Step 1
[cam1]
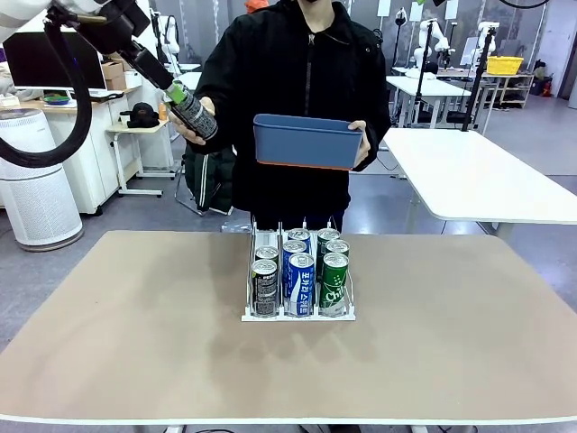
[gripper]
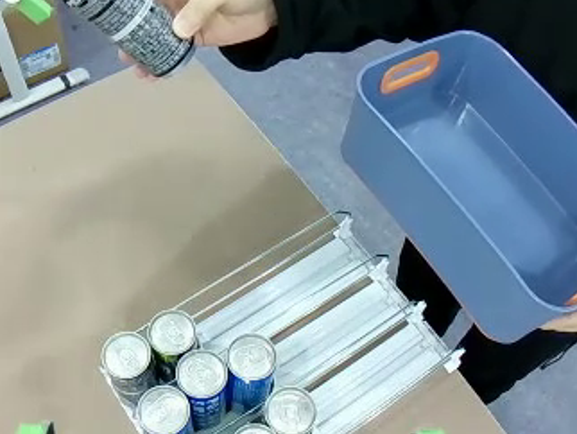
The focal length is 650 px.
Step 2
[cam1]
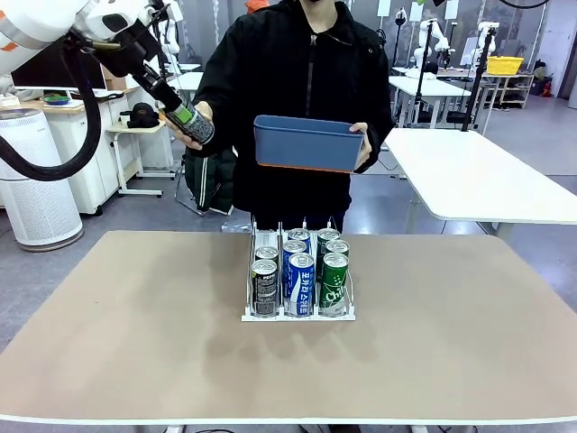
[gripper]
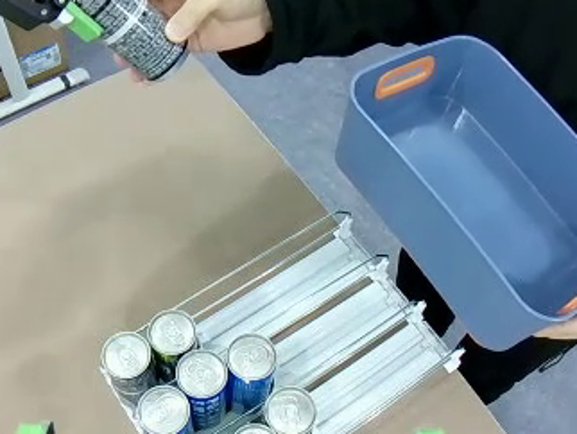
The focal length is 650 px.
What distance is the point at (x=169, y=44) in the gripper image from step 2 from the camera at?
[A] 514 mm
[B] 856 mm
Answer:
[A]
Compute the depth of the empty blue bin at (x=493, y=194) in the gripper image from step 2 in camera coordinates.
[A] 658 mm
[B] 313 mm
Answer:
[A]
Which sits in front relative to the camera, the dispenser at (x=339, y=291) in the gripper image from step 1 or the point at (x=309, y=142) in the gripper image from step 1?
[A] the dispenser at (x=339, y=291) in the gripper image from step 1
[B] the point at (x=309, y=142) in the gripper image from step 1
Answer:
[A]
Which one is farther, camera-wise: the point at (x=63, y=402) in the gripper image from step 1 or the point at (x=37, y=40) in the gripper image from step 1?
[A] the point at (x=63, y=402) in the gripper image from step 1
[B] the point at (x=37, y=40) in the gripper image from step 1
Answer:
[B]
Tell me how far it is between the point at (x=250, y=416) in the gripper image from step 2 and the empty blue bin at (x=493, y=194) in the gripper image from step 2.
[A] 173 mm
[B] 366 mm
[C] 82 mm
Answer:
[B]
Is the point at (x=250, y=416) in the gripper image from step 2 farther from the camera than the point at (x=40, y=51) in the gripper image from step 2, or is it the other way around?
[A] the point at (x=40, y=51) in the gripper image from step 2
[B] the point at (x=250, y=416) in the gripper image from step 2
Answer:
[A]
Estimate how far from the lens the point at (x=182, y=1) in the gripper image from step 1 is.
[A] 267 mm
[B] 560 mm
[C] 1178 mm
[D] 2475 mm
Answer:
[B]
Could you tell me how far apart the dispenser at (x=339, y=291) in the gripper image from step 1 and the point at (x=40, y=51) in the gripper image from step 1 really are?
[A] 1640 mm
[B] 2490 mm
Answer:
[A]
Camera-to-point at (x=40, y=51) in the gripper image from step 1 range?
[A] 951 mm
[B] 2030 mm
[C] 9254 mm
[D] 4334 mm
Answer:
[B]
